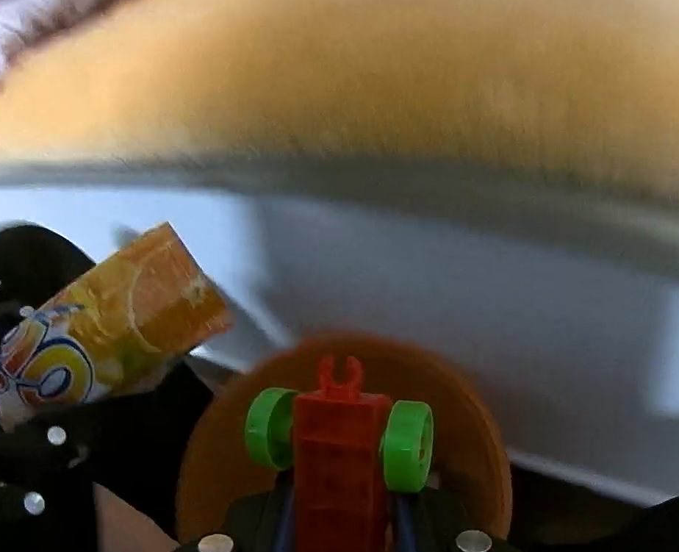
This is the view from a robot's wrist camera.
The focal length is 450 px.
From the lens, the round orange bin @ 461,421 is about 308 millimetres away.
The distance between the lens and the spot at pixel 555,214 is 145 millimetres.
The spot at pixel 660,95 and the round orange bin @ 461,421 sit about 266 millimetres from each other.
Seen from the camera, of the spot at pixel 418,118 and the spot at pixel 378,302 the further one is the spot at pixel 378,302.
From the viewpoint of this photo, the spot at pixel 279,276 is 333 millimetres away.
